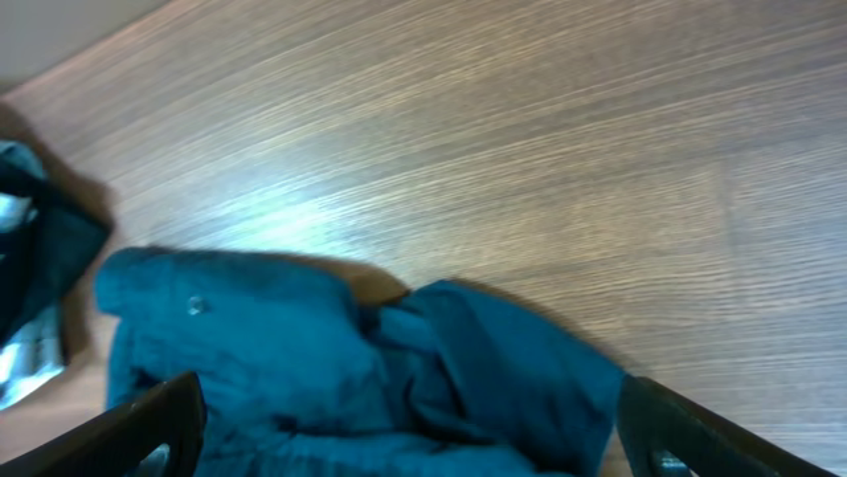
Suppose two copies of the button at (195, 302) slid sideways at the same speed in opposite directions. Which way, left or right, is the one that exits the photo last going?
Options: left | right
right

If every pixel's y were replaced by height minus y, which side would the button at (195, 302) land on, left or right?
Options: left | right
left

